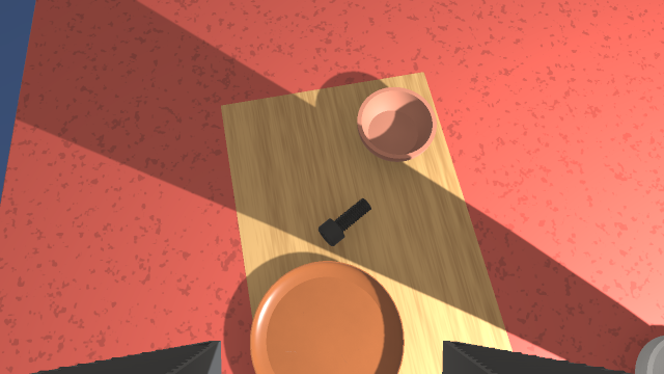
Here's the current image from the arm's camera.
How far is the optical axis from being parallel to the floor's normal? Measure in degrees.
20
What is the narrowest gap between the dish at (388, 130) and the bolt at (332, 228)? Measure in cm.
5
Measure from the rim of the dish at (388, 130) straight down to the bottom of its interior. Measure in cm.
3
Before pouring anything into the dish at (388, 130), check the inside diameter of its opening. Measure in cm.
8
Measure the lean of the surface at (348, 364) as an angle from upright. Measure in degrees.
90
